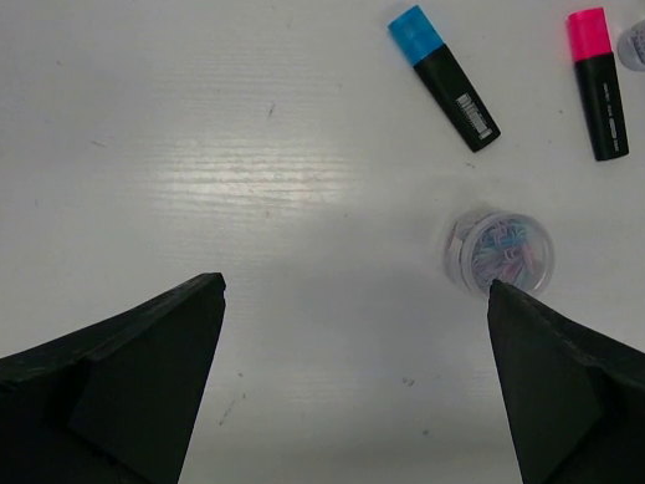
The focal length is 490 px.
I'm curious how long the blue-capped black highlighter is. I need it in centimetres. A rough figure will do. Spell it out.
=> ten centimetres
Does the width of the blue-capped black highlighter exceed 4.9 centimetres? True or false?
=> false
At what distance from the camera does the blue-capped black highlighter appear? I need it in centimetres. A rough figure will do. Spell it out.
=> thirty-two centimetres
